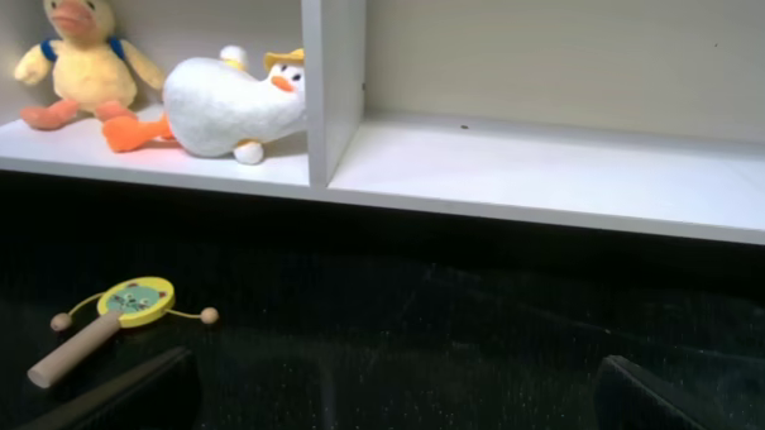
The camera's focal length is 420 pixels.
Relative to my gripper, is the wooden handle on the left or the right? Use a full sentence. The side of the gripper that the wooden handle is on is the left.
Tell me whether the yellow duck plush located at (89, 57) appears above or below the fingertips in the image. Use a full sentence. The yellow duck plush located at (89, 57) appears above the fingertips in the image.
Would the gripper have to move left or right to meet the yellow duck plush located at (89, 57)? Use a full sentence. To line up with the yellow duck plush located at (89, 57), the gripper must shift left.
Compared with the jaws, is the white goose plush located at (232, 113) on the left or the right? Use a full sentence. The white goose plush located at (232, 113) is positioned to the gripper's left.
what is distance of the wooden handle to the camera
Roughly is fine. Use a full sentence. From the viewpoint of this photo, the wooden handle is 255mm away.
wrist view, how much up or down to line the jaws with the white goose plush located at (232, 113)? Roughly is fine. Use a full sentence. To bring the jaws onto the white goose plush located at (232, 113) vertically in the wrist view, the gripper should travel 3mm up.
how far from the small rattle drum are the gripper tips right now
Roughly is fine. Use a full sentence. The small rattle drum sits 283mm from the gripper's fingertips.
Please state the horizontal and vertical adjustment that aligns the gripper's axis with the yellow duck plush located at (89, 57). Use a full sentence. To line the gripper up with the yellow duck plush located at (89, 57) in its own frame, it should move 289mm left and 36mm up.
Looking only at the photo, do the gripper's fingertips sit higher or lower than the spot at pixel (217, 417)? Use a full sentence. In the photo, the gripper's fingertips appear higher than the spot at pixel (217, 417).
